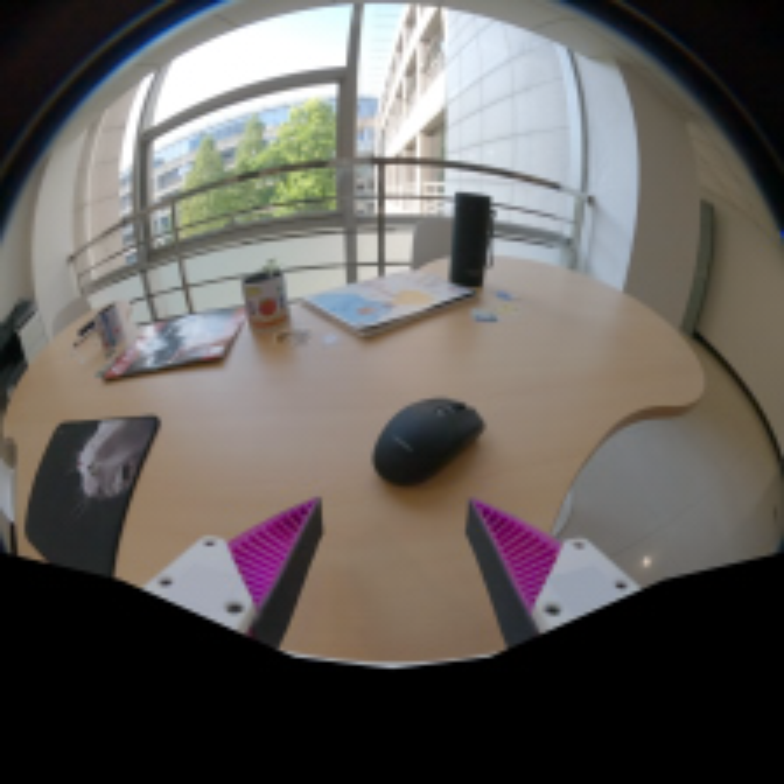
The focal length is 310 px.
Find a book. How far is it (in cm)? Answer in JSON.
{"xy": [372, 306], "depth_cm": 49.5}
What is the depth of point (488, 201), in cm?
52.1
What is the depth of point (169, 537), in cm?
17.7
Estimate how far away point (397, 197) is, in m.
1.452
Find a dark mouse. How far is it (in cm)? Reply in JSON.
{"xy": [421, 439], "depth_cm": 23.4}
